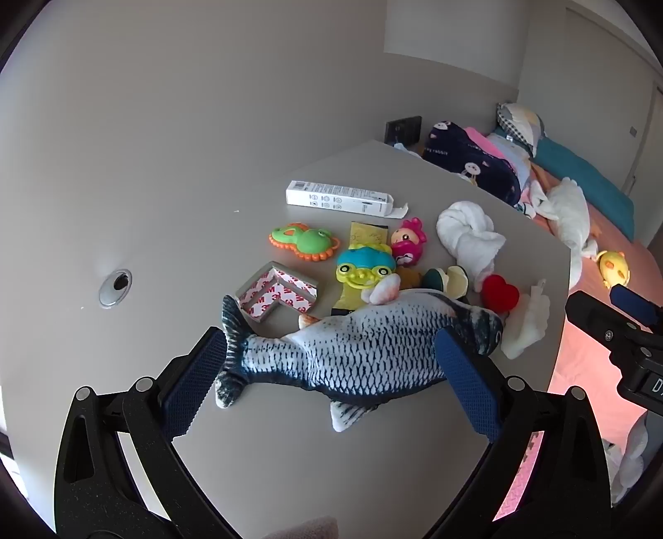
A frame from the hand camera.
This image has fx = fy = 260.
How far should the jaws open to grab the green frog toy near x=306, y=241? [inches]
That'd be about 1.5 in.
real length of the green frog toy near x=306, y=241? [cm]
Looks like 7.9 cm.
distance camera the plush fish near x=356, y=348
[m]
Depth: 0.175 m.
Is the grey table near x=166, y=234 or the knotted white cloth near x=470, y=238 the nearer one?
Looks like the knotted white cloth.
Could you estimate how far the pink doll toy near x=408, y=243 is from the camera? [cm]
26.0 cm.
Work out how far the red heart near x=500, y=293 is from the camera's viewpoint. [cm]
23.7 cm or so.
